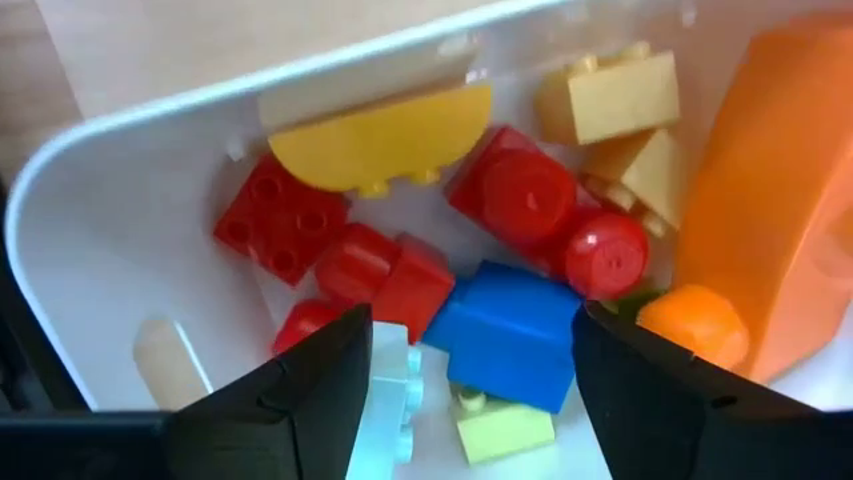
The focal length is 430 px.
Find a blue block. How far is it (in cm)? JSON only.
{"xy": [512, 332], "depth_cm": 12.7}
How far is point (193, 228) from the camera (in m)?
0.131
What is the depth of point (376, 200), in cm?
15.4
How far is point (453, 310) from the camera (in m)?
0.134
